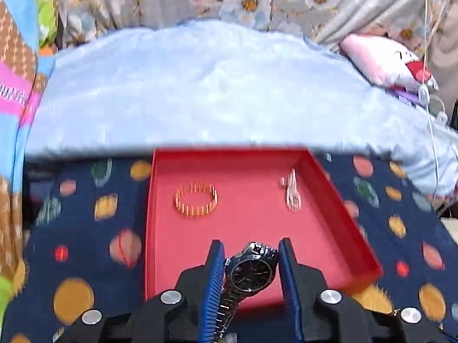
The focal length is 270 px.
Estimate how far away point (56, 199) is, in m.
0.326
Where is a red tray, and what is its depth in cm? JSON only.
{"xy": [251, 211], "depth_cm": 37.1}
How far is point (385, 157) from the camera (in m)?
0.538
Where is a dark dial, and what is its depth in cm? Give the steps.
Location: (251, 275)
Edge pixels: (235, 288), (267, 264)
Apparent size = √((267 - 235)² + (288 - 264)²) = 40 px
True size ≈ 1.9 cm
Depth = focal length · true size / apparent size = 270 · 1.9 / 40 = 12.8 cm
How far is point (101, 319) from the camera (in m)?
0.065
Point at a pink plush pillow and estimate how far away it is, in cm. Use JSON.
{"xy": [389, 65], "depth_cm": 89.2}
